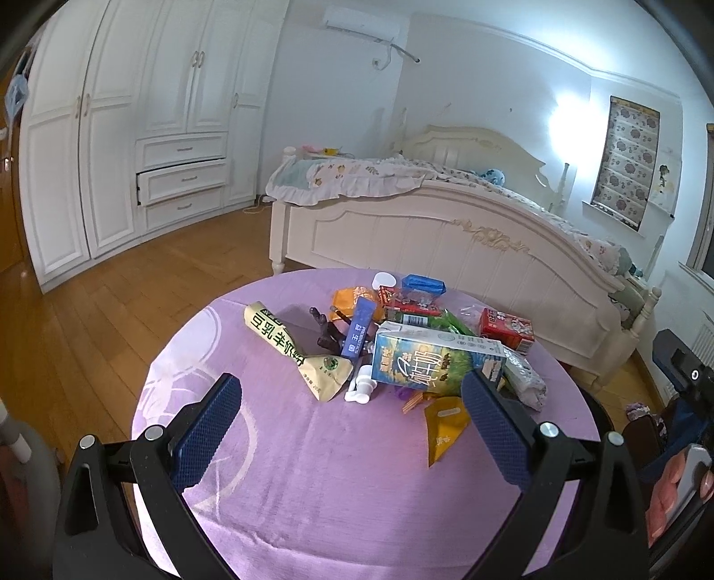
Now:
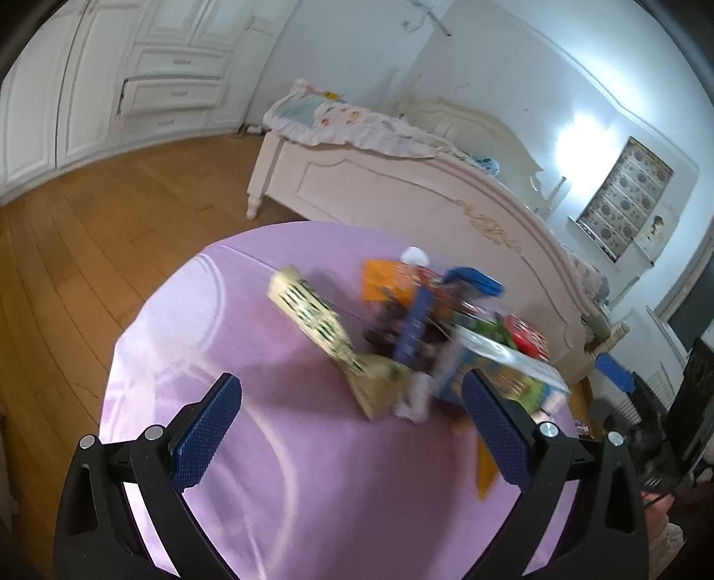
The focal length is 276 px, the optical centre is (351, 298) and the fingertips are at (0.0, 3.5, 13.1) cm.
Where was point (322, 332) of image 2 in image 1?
[278, 341]
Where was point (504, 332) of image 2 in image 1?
[450, 321]
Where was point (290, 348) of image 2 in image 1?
[266, 358]
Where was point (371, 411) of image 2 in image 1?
[319, 395]
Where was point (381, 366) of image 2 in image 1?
[320, 359]
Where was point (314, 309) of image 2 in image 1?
[270, 326]
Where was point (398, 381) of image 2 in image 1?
[334, 369]
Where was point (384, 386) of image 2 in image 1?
[323, 373]
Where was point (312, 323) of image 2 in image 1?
[270, 336]
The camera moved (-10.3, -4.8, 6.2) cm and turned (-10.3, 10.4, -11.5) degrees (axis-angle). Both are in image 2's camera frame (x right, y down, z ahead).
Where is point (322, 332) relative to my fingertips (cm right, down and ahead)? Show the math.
Same point in image 1: (278, 341)
Lens distortion: small
Corrected for the turn = (278, 341) rotated by (10.3, -10.4, 11.5) degrees = (219, 271)
Disparity in x = 219 − 322 = -103 px
Pixels from centre = 219 − 351 = -132 px
Depth = (focal length × move right − pixels from centre × move ahead) ÷ disparity = (276 × (-10.3) − (-132) × 6.2) ÷ (-103) = (-2842.8 − (-818.4)) ÷ (-103) = -2024.4 ÷ (-103) = 19.7 cm
Right of the camera = (x − centre x) × depth ÷ focal length = (322 − 351) × 19.7 ÷ 276 = -2.1 cm
Down from the camera = (y − centre y) × depth ÷ focal length = (332 − 298) × 19.7 ÷ 276 = 2.4 cm
From the fingertips = (right, down, depth) − fingertips = (-2.1, 2.4, 19.7) − (0.0, 3.5, 13.1) = (-2.1, -1.1, 6.6) cm
Would closing now pinch that exact spot? no
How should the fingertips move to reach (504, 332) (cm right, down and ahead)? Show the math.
Same point in image 1: (450, 321)
Lens distortion: too large to triangulate
Estimated depth ≈ 25.7 cm
Right of the camera ≈ 16.2 cm
Down from the camera ≈ 3.6 cm
From the fingertips = (right, down, depth) − fingertips = (16.2, 3.6, 25.7) − (0.0, 3.5, 13.1) = (16.2, 0.1, 12.6) cm
Would closing now pinch that exact spot? no
